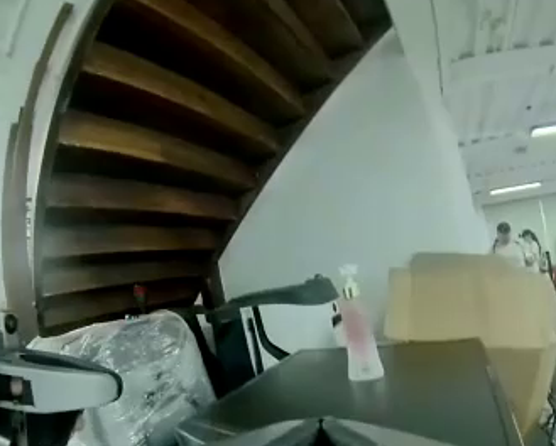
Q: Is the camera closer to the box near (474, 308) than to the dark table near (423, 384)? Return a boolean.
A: False
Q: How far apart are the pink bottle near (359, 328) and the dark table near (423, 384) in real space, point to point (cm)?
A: 17.4
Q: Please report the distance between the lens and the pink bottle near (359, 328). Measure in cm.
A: 47.4
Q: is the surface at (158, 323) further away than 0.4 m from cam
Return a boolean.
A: True
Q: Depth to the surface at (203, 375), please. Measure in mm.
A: 784
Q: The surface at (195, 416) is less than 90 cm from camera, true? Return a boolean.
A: True
